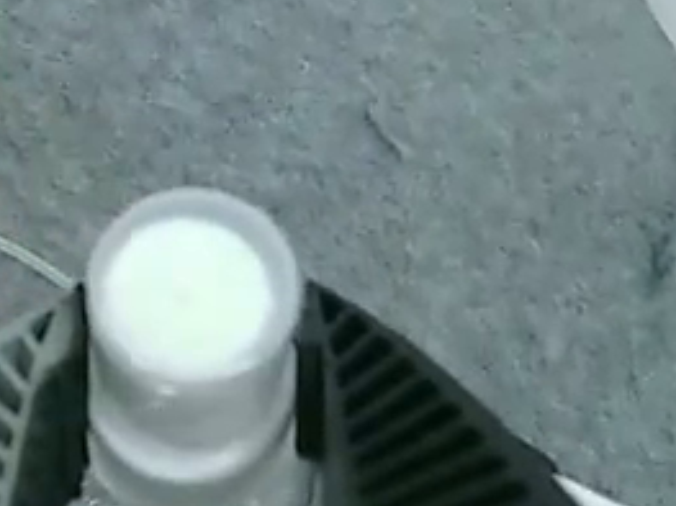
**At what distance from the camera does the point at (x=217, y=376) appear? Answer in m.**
0.120 metres

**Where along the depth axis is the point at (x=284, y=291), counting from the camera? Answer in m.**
0.126 metres

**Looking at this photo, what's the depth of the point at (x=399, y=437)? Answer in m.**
0.106 metres

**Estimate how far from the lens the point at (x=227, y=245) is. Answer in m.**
0.125 metres

